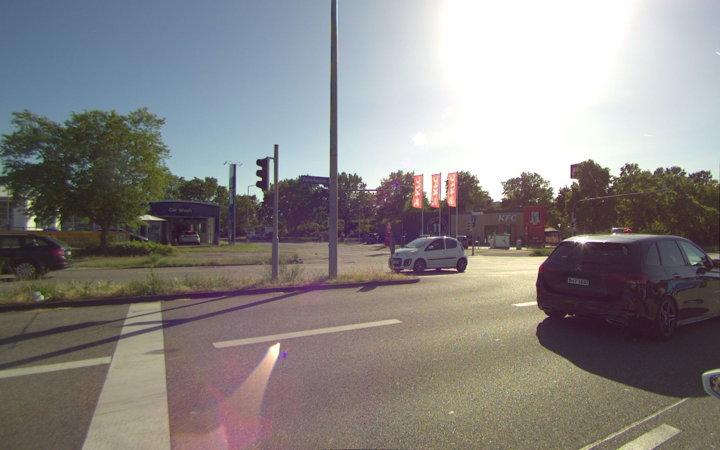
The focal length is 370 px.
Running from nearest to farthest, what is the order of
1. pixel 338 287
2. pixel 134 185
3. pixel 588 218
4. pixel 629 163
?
pixel 338 287 → pixel 134 185 → pixel 588 218 → pixel 629 163

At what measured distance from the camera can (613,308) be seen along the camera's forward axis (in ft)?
16.1

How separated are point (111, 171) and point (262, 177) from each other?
16197mm

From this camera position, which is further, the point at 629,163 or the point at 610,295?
the point at 629,163

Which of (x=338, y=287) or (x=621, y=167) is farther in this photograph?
(x=621, y=167)

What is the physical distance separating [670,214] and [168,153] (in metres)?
74.3

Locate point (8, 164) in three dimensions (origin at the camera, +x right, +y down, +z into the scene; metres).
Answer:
(-18.12, -3.14, 18.89)

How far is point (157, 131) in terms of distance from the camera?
23.4m

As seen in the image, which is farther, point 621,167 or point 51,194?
point 621,167

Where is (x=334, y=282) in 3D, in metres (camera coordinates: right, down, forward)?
(-0.74, 1.37, 9.68)

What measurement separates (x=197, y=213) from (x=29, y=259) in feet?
84.3

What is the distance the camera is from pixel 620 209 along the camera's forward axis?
53711 millimetres

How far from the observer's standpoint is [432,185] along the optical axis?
45.6 m

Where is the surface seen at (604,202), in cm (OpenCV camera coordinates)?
(3047, -307, 4656)

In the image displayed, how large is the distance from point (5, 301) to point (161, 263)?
41.9 ft

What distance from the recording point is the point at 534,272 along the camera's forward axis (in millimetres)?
5759

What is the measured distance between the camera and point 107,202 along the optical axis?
70.8 ft

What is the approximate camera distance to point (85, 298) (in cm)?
697

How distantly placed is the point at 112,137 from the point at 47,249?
11.1 meters

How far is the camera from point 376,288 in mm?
9340

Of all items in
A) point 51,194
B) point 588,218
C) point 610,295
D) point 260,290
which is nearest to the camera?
point 610,295

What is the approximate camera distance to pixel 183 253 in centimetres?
2352

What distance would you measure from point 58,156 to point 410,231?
52536mm
